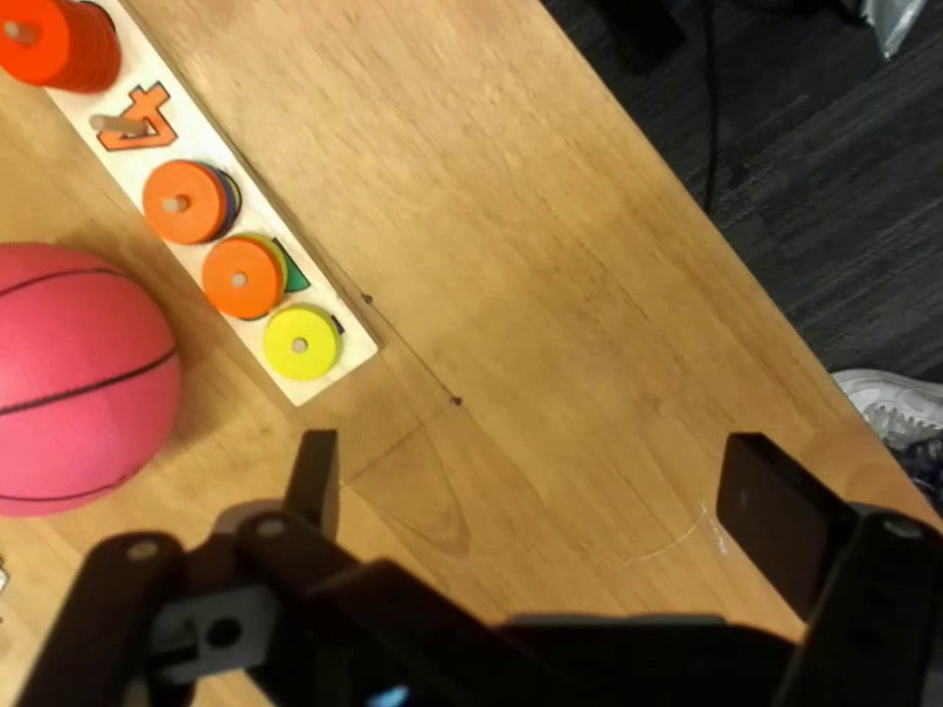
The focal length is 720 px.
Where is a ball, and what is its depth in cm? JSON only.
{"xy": [27, 359], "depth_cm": 26.2}
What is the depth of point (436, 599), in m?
0.091
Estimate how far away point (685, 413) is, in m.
0.350
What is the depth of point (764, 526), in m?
0.142
